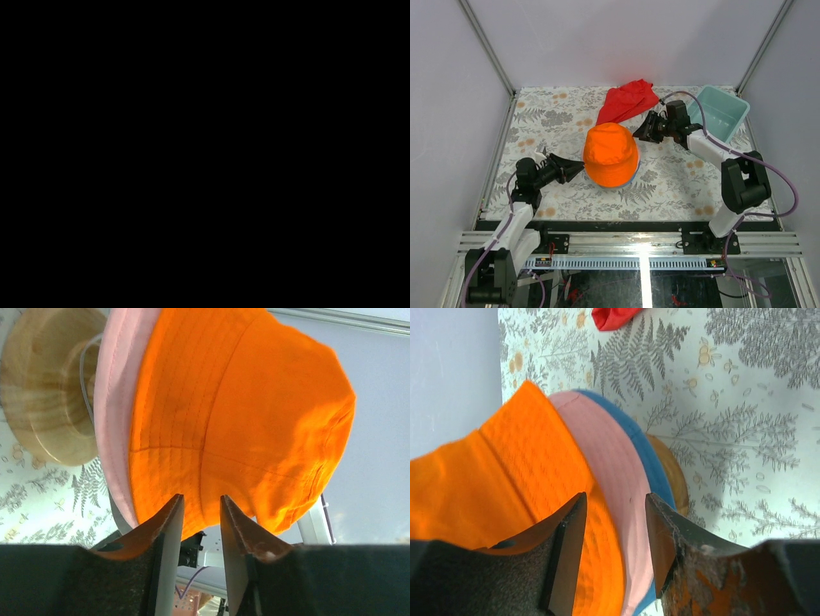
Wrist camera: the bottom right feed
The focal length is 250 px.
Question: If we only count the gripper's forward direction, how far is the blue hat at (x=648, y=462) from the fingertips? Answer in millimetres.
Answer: 47 millimetres

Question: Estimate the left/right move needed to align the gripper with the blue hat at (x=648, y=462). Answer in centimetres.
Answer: right by 2.5 centimetres

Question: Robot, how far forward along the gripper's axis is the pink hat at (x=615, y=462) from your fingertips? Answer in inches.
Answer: 1.3 inches

